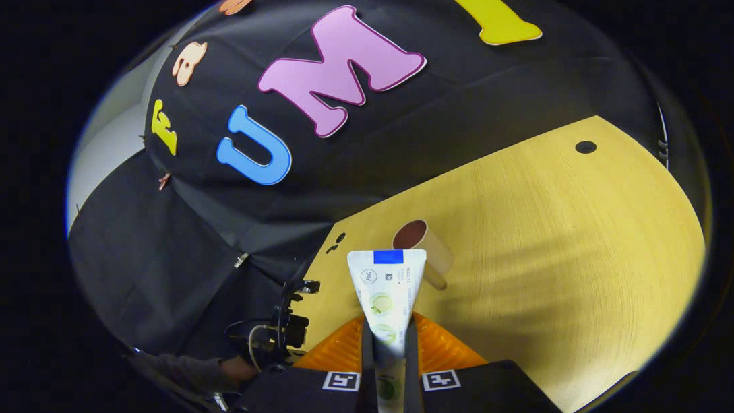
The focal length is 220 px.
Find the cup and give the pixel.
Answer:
(426, 246)

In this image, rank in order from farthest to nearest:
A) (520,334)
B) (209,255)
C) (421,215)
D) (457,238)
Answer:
(209,255) → (421,215) → (457,238) → (520,334)

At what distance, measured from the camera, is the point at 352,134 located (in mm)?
551

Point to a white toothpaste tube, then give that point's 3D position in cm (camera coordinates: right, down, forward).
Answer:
(385, 287), at (0.9, 4.9, 10.8)

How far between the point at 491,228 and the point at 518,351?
0.825 feet

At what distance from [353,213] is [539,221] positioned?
0.730 meters

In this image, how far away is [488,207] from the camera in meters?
0.393

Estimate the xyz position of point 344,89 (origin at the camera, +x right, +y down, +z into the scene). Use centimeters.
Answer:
(-6.1, -31.7, 44.5)

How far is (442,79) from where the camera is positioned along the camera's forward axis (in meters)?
0.379

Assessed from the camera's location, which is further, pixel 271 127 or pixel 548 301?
pixel 271 127

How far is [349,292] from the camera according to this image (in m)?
0.517

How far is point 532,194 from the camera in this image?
319mm

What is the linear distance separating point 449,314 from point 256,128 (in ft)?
2.352

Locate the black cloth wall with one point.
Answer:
(373, 152)

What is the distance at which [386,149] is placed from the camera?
0.578 meters

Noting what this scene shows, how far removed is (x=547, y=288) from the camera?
0.182 metres

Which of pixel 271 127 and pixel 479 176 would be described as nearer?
pixel 479 176

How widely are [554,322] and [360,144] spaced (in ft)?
1.965

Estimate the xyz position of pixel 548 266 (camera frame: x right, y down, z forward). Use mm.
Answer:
(241, 88, 204)

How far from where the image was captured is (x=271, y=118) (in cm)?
53.4
